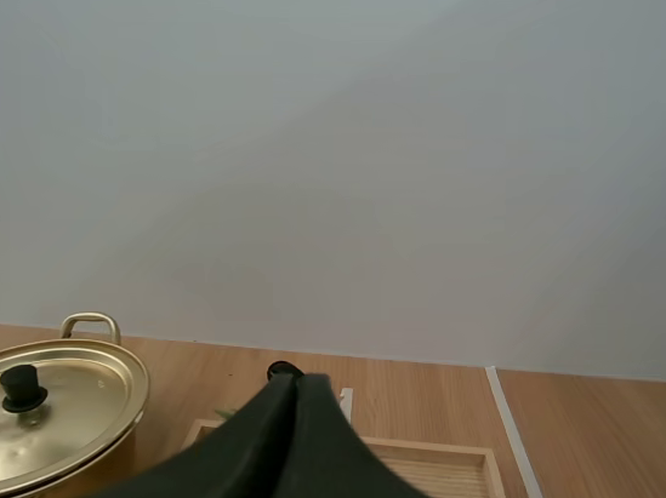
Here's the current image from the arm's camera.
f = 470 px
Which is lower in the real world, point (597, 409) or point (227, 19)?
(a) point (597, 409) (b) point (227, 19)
a
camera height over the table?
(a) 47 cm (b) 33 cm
b
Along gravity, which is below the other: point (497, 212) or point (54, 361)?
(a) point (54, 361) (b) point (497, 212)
a
